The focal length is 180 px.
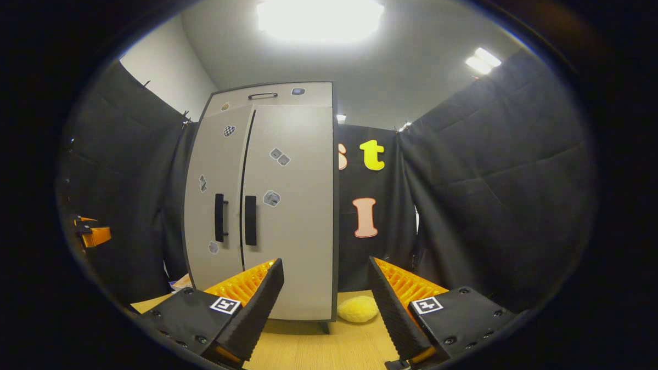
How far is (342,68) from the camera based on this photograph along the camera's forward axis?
1.507 metres

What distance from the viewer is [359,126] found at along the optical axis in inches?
49.54

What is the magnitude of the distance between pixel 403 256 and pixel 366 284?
1.091 feet

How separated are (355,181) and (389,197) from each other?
0.273 meters

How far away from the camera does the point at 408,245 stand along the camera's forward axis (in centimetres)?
99.5

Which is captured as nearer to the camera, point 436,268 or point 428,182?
point 436,268

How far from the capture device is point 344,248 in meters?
1.055

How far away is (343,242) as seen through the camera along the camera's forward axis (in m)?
1.062

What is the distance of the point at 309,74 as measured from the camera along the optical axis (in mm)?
1619

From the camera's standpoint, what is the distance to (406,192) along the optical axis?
109.6 cm

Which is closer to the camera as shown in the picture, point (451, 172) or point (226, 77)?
point (451, 172)

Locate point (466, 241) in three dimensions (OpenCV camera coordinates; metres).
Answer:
(0.651, 0.298, 0.593)

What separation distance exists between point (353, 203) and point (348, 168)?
0.899ft

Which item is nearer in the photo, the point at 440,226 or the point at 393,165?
the point at 440,226

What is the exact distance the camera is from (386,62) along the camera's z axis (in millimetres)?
1350

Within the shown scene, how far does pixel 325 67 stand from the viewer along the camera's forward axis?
1.500 metres

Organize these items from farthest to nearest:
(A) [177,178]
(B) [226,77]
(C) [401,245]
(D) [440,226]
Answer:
(B) [226,77] > (C) [401,245] > (D) [440,226] > (A) [177,178]

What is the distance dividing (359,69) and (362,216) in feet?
5.662

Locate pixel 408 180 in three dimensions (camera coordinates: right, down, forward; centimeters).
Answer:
(54.5, -3.5, 111.3)

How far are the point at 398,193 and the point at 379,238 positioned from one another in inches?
14.33

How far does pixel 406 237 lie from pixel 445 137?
732 millimetres

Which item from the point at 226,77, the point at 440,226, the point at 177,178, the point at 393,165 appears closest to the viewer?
the point at 177,178

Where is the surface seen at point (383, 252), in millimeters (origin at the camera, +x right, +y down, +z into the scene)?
(365, 514, 1050)
